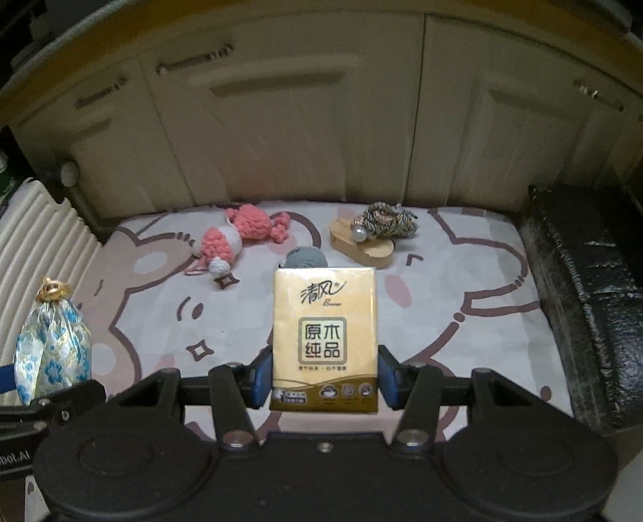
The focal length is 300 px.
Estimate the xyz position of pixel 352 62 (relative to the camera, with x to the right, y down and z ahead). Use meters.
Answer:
(0.022, -0.225, 0.249)

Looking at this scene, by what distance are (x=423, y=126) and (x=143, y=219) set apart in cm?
45.5

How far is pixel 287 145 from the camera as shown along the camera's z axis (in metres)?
0.347

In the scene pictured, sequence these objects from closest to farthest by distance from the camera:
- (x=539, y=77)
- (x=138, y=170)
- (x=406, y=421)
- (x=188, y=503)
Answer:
(x=188, y=503) → (x=406, y=421) → (x=539, y=77) → (x=138, y=170)

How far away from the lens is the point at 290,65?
0.256 m

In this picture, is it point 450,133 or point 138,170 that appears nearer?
point 450,133

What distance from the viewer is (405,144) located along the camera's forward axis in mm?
338

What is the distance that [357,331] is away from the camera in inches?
4.62

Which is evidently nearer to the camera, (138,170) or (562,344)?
(562,344)

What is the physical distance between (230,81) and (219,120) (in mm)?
57

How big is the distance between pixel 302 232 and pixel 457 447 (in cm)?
36.2

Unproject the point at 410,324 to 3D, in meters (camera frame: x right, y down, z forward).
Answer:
(0.087, 0.051, 0.314)

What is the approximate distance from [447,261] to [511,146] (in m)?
0.189

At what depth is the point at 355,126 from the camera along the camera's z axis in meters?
0.319

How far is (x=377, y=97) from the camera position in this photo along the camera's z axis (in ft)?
0.929

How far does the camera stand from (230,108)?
0.301m

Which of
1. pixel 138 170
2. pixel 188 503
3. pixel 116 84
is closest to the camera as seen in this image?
pixel 188 503

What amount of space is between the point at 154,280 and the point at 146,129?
21.3 centimetres

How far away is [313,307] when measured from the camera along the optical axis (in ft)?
0.401

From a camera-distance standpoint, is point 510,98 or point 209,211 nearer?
point 510,98

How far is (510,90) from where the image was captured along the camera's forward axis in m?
0.245

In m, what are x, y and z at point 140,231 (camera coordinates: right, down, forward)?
(-0.314, -0.077, 0.410)

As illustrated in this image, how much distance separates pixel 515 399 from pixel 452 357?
0.235m
